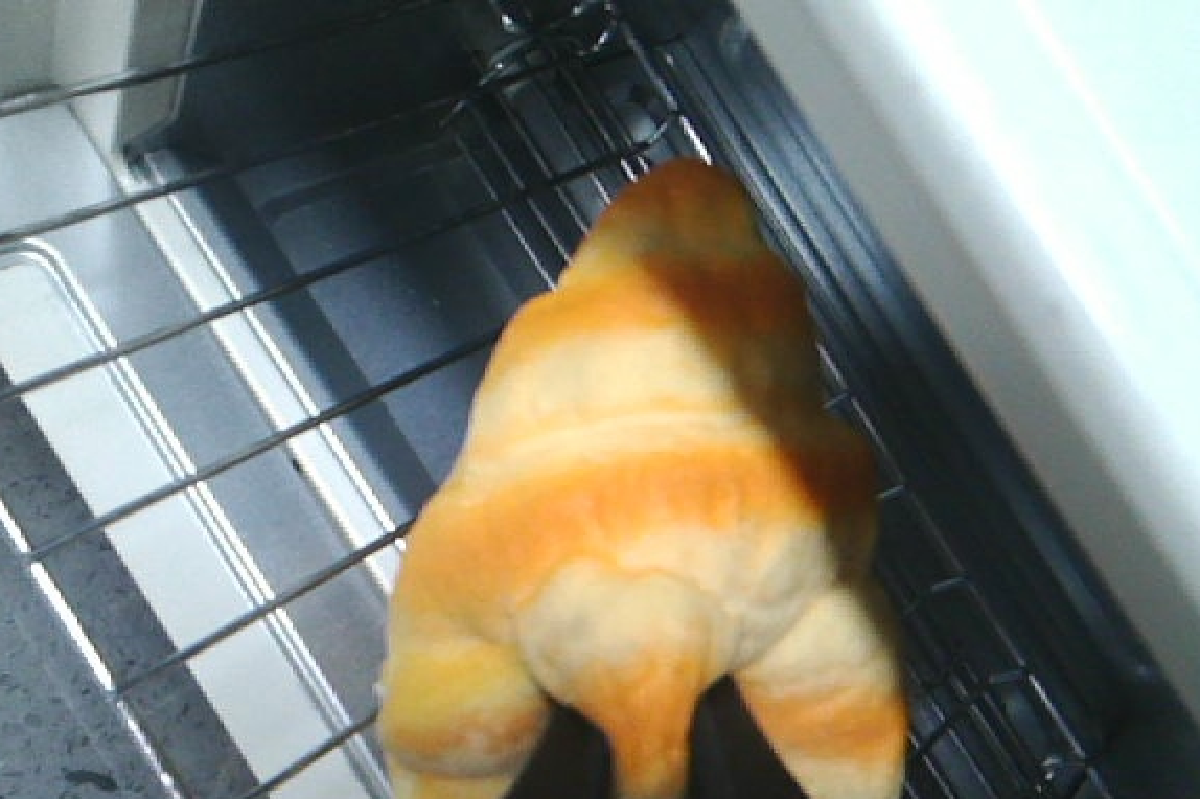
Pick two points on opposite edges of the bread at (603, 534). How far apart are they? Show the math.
Actual size ≈ 6.0 cm
Opposite edges: (405, 560), (871, 499)
Apparent size = √((871 - 405)² + (560 - 499)²) = 470 px
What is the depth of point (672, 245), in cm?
13.6
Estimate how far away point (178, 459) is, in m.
0.199
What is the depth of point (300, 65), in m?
0.209
